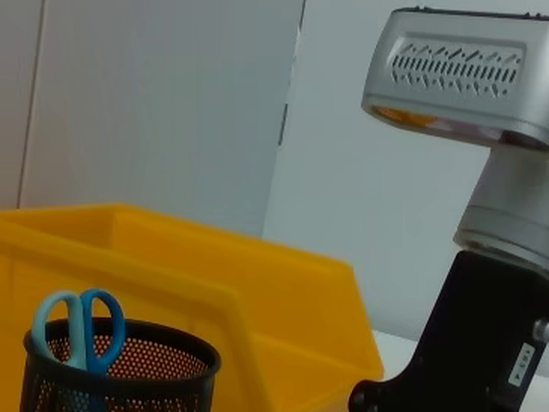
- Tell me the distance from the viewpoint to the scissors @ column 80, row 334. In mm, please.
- around 387 millimetres
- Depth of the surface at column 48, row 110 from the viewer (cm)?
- around 60.2 centimetres
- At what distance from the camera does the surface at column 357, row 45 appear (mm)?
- around 912 millimetres
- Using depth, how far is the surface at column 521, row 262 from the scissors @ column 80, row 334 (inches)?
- around 7.2 inches
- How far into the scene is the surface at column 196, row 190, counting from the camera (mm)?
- around 808 millimetres
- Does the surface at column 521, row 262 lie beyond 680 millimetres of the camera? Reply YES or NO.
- NO
